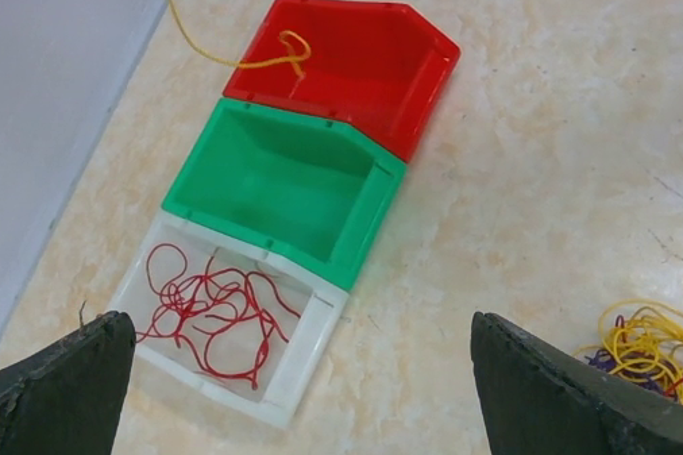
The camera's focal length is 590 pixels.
Query: What's the distance from the claw tips to the teal plastic tub @ [288, 181] in cm?
Result: 43.2 cm
